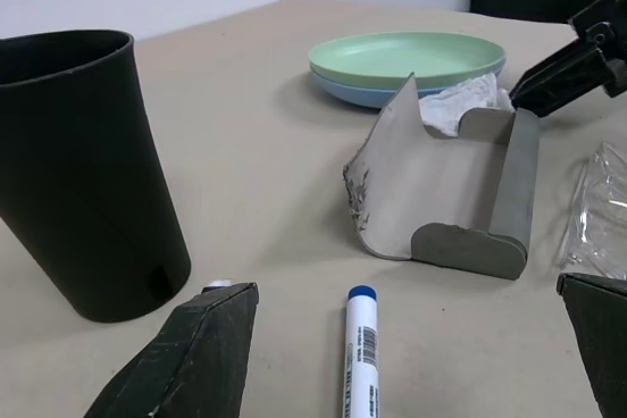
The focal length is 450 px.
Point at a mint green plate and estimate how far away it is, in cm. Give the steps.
Position in the image: (371, 60)
Endpoints: (310, 63), (504, 57)
Apparent size = √((504 - 310)² + (63 - 57)²) = 194 px
Real size ≈ 17.7 cm
Distance from the camera = focal length · real size / apparent size = 450 · 17.7 / 194 = 41.1 cm
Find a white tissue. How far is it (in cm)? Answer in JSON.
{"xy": [443, 110], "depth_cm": 33.4}
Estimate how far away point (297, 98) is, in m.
0.396
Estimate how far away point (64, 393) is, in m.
0.173
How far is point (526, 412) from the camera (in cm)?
16.1
